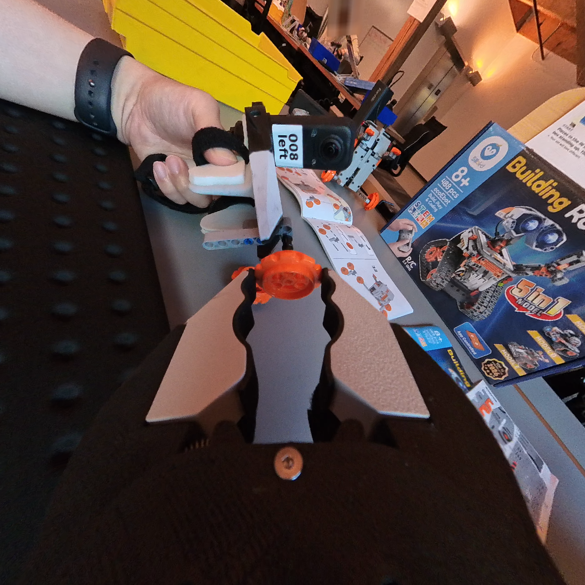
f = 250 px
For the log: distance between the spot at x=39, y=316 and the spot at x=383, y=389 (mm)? 156 mm.
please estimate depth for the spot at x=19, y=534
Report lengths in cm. 8.2 cm.
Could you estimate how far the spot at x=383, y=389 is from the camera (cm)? 6.9 cm.
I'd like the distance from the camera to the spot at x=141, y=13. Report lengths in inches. 12.8 in.
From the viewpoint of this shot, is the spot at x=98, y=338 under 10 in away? Yes.
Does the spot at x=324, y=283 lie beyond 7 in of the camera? No.
